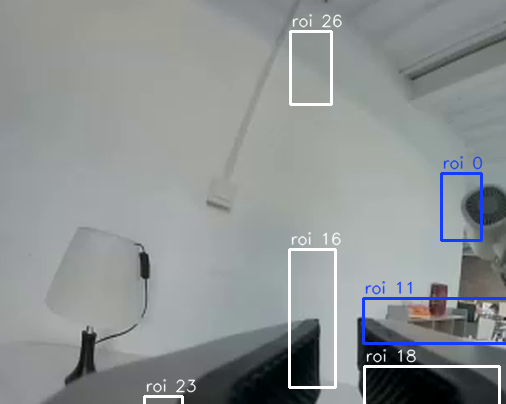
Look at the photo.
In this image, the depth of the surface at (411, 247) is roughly one hundred thirty centimetres.
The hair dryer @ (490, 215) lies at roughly twenty-one centimetres from the camera.
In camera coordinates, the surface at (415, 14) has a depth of one hundred six centimetres.
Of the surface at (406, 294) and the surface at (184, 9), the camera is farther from the surface at (406, 294).
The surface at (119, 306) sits sixty-three centimetres from the camera.
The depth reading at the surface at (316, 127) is one hundred twelve centimetres.
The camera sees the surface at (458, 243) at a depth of one hundred fifty-six centimetres.
